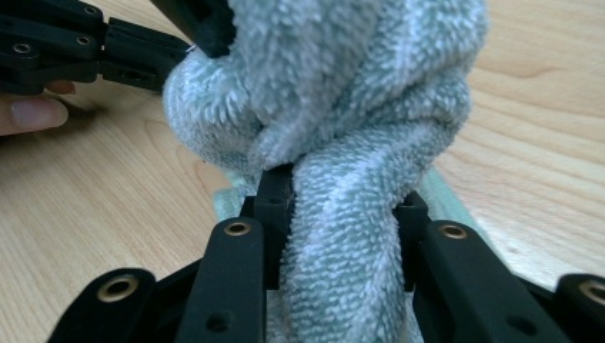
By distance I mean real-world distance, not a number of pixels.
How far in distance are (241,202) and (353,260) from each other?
2.18 inches

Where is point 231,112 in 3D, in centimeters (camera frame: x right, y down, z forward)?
(-1.7, -1.5, 7.7)

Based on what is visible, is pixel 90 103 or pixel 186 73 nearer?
pixel 186 73

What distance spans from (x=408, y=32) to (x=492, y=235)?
3.07 inches

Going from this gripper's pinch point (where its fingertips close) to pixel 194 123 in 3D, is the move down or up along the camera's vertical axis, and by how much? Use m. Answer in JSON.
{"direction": "up", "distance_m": 0.019}

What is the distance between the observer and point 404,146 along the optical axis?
7.6cm

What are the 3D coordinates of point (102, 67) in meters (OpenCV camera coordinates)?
(-0.095, -0.049, 0.146)

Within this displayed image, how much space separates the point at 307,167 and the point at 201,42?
0.040m

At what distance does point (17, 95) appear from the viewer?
0.427 feet

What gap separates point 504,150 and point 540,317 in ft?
0.292

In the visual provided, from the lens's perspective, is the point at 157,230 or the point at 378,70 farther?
the point at 157,230

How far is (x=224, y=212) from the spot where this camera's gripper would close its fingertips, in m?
0.039

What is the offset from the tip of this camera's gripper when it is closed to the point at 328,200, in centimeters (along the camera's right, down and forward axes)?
(-0.2, 0.0, -3.9)

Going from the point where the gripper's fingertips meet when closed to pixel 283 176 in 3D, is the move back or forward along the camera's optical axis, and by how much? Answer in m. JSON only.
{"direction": "back", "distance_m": 0.027}

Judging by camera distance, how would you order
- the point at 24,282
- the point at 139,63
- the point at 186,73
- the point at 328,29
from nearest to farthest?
the point at 328,29 → the point at 186,73 → the point at 24,282 → the point at 139,63

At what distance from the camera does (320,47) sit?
0.063 meters

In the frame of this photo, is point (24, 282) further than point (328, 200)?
Yes

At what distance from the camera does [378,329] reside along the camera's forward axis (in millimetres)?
66

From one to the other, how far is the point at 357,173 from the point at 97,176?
0.135 metres

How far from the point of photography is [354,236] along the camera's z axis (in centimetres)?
7.0

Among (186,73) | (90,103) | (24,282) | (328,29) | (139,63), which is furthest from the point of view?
(90,103)

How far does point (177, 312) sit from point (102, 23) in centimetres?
14.9

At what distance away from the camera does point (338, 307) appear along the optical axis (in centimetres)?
6.6

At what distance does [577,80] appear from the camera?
131mm

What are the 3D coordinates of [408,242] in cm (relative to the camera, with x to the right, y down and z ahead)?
(2.7, 1.8, 7.7)

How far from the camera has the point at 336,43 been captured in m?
0.062

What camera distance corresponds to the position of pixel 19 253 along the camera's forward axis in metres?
0.134
